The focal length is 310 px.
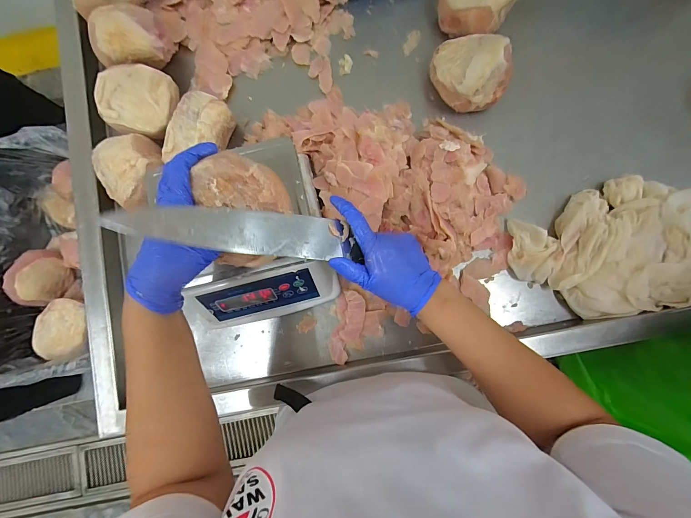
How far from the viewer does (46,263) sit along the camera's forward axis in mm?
760

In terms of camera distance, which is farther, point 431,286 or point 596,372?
point 596,372

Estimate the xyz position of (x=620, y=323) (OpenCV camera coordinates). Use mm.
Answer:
(404, 95, 464)

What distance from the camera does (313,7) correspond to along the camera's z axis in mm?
595

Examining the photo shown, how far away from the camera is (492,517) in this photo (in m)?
0.181

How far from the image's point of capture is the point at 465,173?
52.0cm

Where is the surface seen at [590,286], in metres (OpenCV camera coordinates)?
(0.376, 0.043, 0.484)

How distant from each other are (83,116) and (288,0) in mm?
418

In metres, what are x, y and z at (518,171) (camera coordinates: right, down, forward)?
(0.312, -0.158, 0.566)

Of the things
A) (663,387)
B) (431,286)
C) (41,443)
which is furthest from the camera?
(41,443)

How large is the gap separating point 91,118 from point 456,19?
668mm

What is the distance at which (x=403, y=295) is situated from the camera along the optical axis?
369 mm

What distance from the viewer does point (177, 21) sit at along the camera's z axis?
60.6 cm

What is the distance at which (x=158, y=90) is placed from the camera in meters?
0.540

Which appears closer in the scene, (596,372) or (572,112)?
(572,112)

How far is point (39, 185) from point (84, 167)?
464 mm

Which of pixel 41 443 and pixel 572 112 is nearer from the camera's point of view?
pixel 572 112

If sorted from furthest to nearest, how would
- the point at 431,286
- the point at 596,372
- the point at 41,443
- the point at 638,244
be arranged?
the point at 41,443 > the point at 596,372 > the point at 638,244 > the point at 431,286

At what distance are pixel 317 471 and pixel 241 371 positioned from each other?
0.346 meters

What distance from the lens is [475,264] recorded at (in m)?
0.533

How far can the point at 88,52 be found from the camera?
57.3 cm

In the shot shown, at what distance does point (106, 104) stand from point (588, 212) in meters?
0.806

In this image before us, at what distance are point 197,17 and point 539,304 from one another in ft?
2.653
